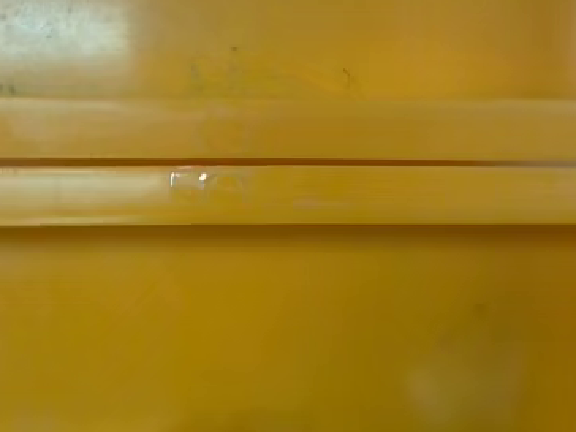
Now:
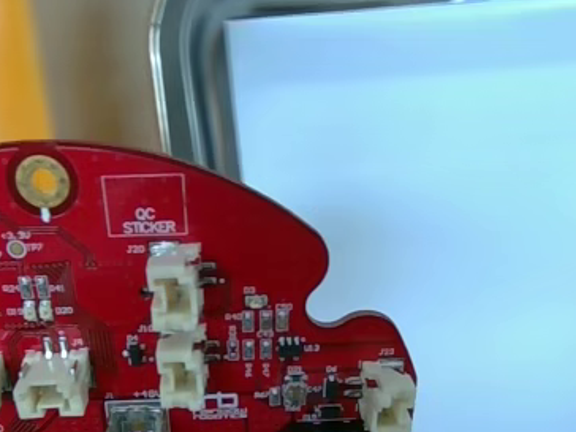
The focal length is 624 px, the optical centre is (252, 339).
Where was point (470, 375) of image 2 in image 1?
out of view
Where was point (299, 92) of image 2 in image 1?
out of view
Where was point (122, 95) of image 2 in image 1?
out of view
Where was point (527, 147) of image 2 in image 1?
out of view
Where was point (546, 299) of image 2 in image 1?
out of view
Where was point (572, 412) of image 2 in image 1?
out of view
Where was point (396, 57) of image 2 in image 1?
out of view
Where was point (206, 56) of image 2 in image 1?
out of view
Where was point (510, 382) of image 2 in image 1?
out of view
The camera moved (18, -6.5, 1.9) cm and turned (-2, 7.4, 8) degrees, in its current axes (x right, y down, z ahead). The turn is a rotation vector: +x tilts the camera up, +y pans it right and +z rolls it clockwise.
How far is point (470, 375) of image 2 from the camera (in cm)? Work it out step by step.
Same point in image 1: out of view, so can't triangulate
Depth ≈ 27.7 cm
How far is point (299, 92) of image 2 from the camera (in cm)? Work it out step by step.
Same point in image 1: out of view, so can't triangulate
Depth ≈ 22.4 cm
